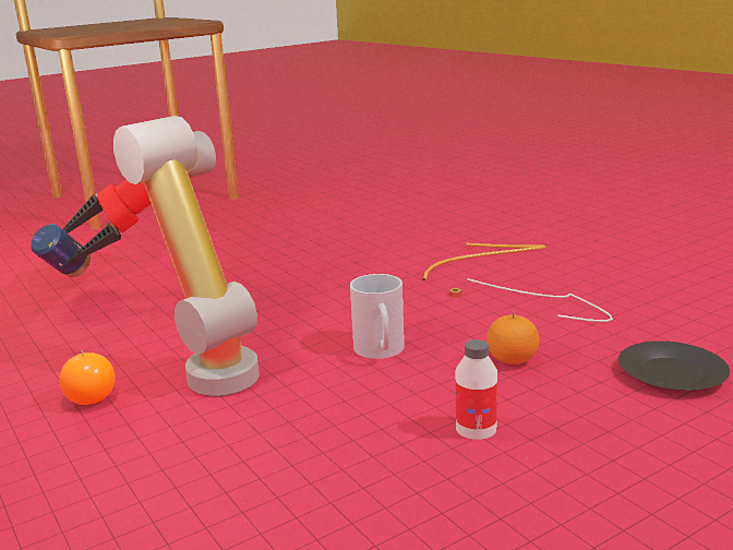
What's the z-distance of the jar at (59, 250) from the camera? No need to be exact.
148 cm
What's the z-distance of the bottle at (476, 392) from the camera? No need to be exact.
102 cm
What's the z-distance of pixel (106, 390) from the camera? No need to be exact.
115 cm
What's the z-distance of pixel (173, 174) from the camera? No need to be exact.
115 cm
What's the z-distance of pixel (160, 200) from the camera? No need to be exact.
114 cm
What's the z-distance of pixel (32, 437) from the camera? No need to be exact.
109 cm
